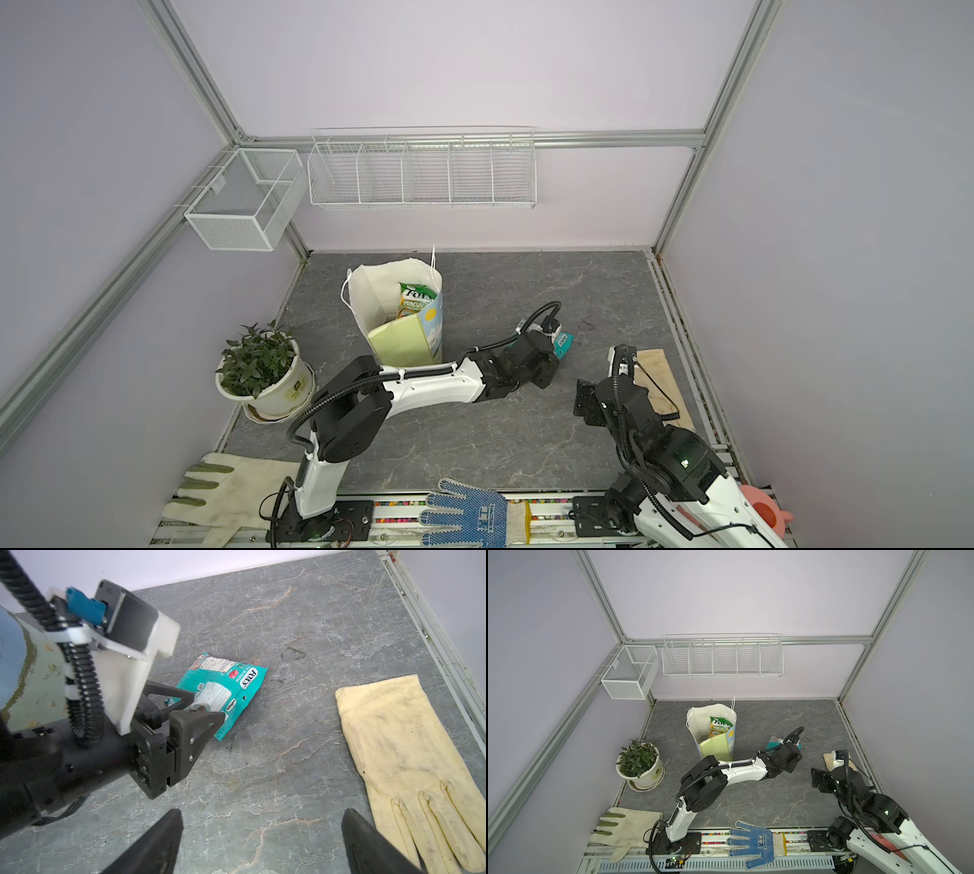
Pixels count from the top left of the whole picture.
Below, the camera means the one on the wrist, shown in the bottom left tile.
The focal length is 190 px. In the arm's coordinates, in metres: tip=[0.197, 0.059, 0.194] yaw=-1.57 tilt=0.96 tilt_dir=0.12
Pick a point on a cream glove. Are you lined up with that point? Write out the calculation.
Cream glove: pixel (411, 754)
Where the gripper would land if it went straight down: (281, 817)
Gap right in the picture: about 0.181 m
Gap up in the picture: about 0.070 m
Picture right, in the arm's axes = (cos(yaw), sin(yaw)) = (cos(-1.57), sin(-1.57)) = (0.001, -1.000)
Picture up, in the arm's axes = (-sin(yaw), cos(yaw)) = (1.000, 0.001)
Move = gap right * picture right + gap up * picture up = 0.181 * (0.001, -1.000) + 0.070 * (1.000, 0.001) = (0.070, -0.181) m
New position = tip + move = (0.197, 0.059) + (0.070, -0.181) = (0.267, -0.122) m
Length of the move = sqrt(0.070^2 + (-0.181)^2) = 0.194 m
Lined up (within 0.02 m)? 0.194 >= 0.02, so no
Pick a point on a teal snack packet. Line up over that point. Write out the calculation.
Teal snack packet: pixel (222, 689)
Where the gripper would land if it went straight down: (281, 817)
Gap right in the picture: about -0.077 m
Gap up in the picture: about 0.162 m
Picture right, in the arm's axes = (cos(yaw), sin(yaw)) = (cos(-1.57), sin(-1.57)) = (0.001, -1.000)
Picture up, in the arm's axes = (-sin(yaw), cos(yaw)) = (1.000, 0.001)
Move = gap right * picture right + gap up * picture up = -0.077 * (0.001, -1.000) + 0.162 * (1.000, 0.001) = (0.162, 0.077) m
New position = tip + move = (0.197, 0.059) + (0.162, 0.077) = (0.359, 0.136) m
Length of the move = sqrt(0.162^2 + 0.077^2) = 0.179 m
Lined up to begin with (within 0.02 m)? 0.179 >= 0.02, so no
